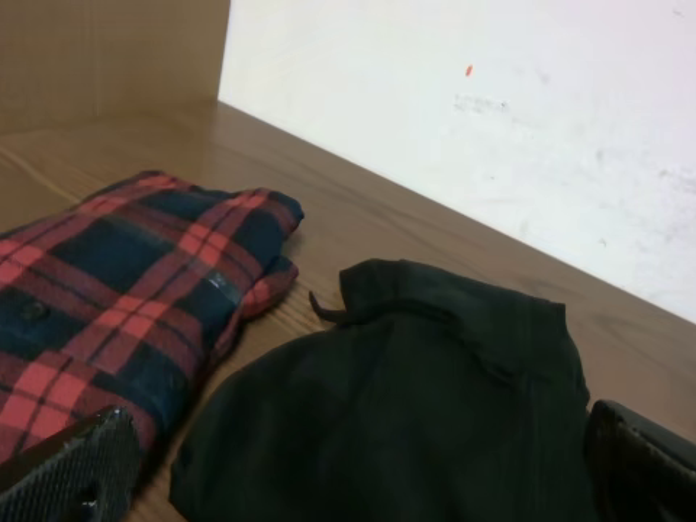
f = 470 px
the red plaid shirt near (73,319) z distance from camera: 23.9 cm
the spot at (666,137) or the loose black garment near (392,392) nearer camera: The loose black garment near (392,392)
camera depth of the spot at (247,383): 26.5 cm
sensor-to-spot at (64,311) distance: 24.1 cm
the spot at (692,228) camera depth: 52.4 cm
